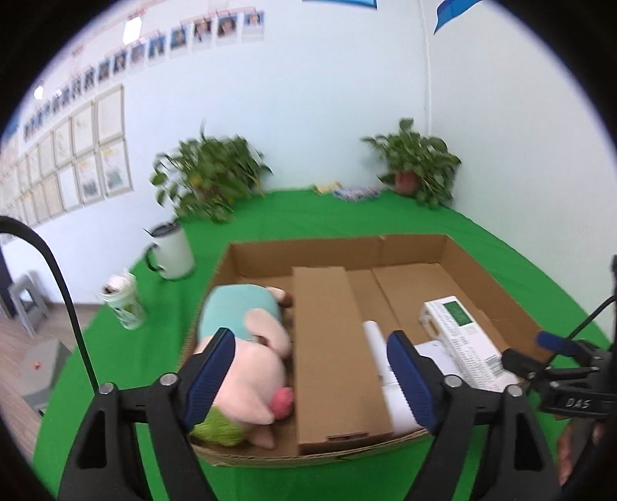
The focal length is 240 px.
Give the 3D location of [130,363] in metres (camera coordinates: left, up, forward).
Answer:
(0.295, -0.159, 0.284)

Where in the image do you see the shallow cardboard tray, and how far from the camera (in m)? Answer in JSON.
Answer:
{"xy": [339, 247], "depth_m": 0.458}

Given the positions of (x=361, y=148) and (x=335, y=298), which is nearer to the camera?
(x=335, y=298)

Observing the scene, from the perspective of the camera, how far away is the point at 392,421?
17.2 centimetres

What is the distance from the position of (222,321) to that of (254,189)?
98.9 cm

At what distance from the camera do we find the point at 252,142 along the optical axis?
1.03m

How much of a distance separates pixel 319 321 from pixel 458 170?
1051 mm

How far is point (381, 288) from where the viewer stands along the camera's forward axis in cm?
44.6

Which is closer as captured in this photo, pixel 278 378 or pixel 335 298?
pixel 278 378

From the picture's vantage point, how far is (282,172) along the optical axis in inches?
44.64

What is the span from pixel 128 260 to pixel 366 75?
179.6 centimetres

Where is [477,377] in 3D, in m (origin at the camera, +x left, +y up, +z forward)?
(-0.203, -0.133, 0.211)

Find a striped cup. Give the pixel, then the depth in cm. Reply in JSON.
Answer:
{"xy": [122, 301], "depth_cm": 31.6}

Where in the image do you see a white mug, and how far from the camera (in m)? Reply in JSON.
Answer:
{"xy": [172, 251], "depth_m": 0.454}

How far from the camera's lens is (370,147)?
1108 millimetres

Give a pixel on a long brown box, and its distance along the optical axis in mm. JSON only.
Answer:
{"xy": [332, 355], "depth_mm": 242}

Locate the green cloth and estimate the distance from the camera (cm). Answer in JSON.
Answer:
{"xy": [309, 216], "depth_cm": 81.2}

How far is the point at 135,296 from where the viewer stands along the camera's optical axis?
0.34 meters

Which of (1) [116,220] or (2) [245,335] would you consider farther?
(1) [116,220]

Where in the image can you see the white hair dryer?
[380, 358]

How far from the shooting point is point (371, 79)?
90.3cm

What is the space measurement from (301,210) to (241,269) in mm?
483

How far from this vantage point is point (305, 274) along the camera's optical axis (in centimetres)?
37.3
